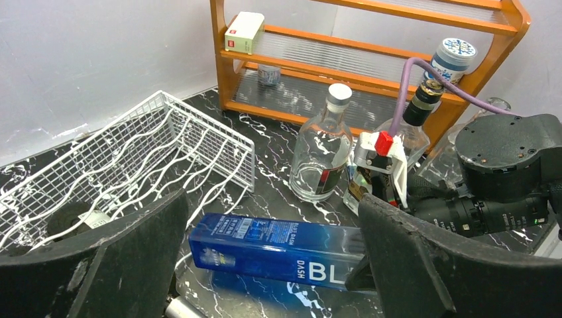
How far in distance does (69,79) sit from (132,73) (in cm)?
11.7

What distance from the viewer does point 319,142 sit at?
44.3 cm

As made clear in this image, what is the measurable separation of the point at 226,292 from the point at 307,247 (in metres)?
0.177

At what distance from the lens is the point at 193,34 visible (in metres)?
0.642

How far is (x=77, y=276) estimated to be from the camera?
0.067m

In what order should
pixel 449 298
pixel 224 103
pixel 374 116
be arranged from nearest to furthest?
1. pixel 449 298
2. pixel 224 103
3. pixel 374 116

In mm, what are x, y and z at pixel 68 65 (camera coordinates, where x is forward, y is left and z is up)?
(530, 388, 181)

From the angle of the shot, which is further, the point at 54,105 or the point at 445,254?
the point at 54,105

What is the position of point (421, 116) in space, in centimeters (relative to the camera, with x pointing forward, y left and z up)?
(36.4, -18.6, 5.8)

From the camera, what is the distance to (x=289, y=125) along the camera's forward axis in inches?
26.60

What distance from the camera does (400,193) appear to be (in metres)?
0.286

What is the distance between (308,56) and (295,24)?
0.879 ft

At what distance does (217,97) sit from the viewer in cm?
71.8

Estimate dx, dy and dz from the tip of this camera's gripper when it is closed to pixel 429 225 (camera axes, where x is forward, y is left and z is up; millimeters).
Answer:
(-53, -54, -4)

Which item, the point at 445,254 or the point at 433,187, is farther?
the point at 433,187

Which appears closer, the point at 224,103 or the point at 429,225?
the point at 429,225

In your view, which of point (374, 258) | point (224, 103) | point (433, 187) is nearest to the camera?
point (374, 258)

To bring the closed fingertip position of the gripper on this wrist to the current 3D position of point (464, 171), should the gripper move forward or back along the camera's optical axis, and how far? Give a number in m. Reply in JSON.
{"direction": "forward", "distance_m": 0.094}

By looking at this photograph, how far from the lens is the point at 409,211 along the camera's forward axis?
0.955 ft

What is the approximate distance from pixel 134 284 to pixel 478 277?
0.097 m

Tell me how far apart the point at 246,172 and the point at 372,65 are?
345 mm

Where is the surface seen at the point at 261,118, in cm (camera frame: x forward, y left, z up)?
(68.4, 3.4, 10.4)

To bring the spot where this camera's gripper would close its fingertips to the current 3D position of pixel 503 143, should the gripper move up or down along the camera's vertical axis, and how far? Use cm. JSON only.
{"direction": "up", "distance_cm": 3.2}

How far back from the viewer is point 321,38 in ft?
2.061

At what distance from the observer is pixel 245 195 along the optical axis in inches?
21.64

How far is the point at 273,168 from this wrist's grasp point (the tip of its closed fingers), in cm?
44.5

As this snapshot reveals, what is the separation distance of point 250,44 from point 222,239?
0.372 meters
